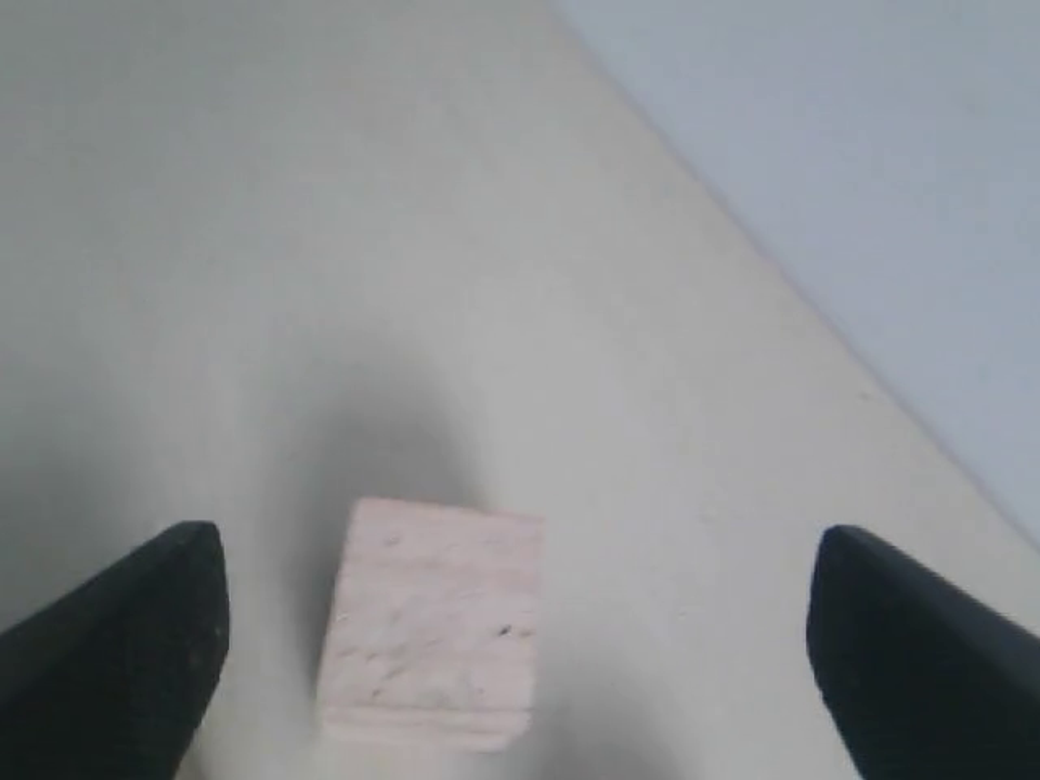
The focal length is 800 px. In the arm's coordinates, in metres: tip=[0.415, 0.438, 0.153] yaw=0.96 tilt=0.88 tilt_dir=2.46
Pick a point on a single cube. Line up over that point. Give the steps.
Single cube: at (431, 642)
Where the gripper would land: (466, 687)
Offset right in the picture ≈ -0.011 m
Offset up in the picture ≈ 0.012 m
Picture right, in the arm's axes = (cos(yaw), sin(yaw)) = (cos(0.96), sin(0.96)) = (0.574, 0.819)
Picture up, in the arm's axes = (-sin(yaw), cos(yaw)) = (-0.819, 0.574)
Move = offset right * picture right + offset up * picture up = -0.011 * (0.574, 0.819) + 0.012 * (-0.819, 0.574) = (-0.016, -0.002) m
Target = tip + move = (0.415, 0.438) + (-0.016, -0.002) = (0.399, 0.436) m
Distance to move = sqrt((-0.016)^2 + (-0.002)^2) = 0.016 m
Lined up before moving (within 0.02 m)? 0.016 < 0.02, so yes
